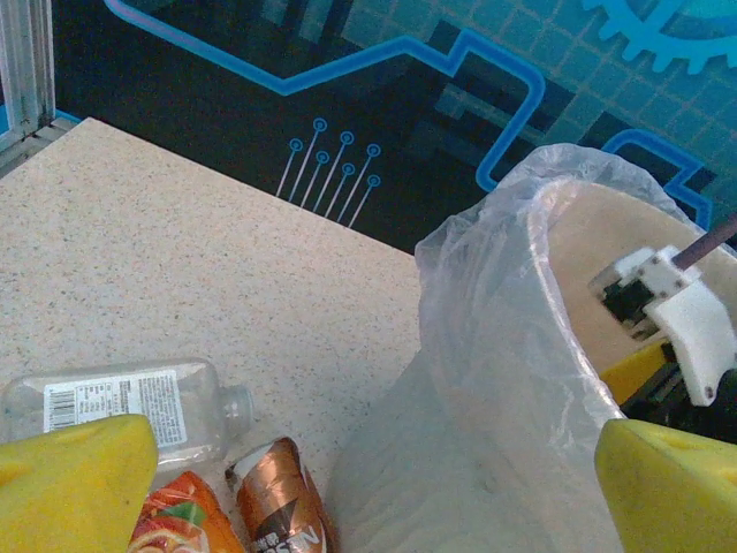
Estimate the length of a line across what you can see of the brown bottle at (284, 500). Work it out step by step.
Actual size ≈ 5.5 cm
Opposite edges: (240, 516), (315, 490)
Apparent size = √((315 − 240)² + (516 − 490)²) = 79 px
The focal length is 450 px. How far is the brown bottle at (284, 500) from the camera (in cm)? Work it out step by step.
Distance = focal length × actual size ÷ apparent size = 450 × 5.5 ÷ 79 = 31.3 cm
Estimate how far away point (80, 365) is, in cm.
36.9
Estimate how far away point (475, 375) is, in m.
0.192
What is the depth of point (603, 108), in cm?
50.6
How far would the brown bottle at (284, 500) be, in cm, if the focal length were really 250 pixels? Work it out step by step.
Distance = focal length × actual size ÷ apparent size = 250 × 5.5 ÷ 79 = 17.4 cm
